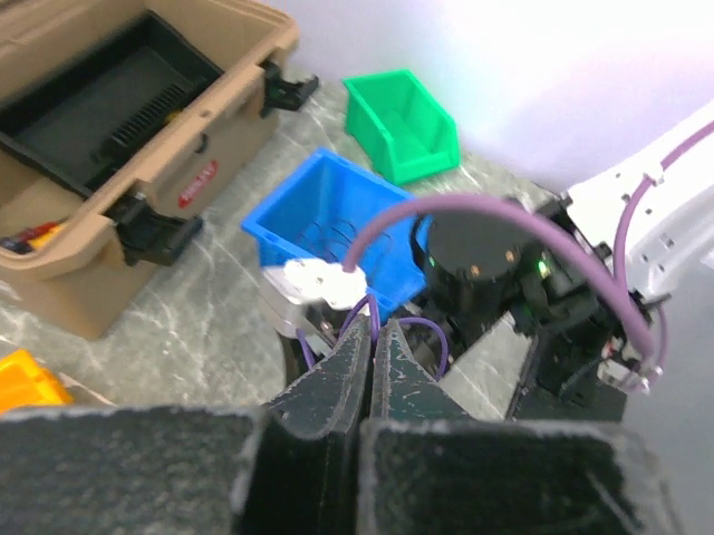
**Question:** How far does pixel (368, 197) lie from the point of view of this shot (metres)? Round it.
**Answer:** 0.59 metres

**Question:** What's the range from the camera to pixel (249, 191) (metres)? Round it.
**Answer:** 0.68 metres

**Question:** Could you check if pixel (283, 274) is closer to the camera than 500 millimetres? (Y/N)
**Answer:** Y

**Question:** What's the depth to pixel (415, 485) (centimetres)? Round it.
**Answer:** 3 centimetres

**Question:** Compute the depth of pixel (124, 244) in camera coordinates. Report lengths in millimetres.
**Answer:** 446 millimetres

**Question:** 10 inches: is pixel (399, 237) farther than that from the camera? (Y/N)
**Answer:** Y

